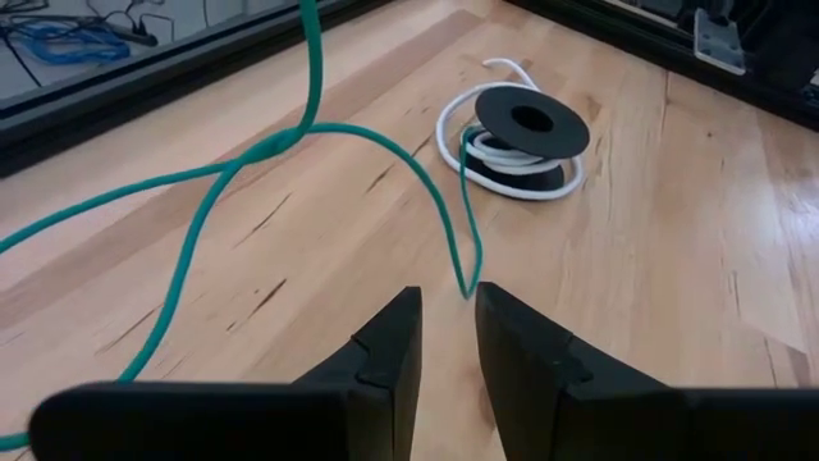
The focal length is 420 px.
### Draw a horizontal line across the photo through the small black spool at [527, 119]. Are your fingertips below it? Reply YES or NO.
YES

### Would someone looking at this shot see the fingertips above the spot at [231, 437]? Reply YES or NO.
YES

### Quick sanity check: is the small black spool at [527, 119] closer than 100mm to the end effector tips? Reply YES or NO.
NO

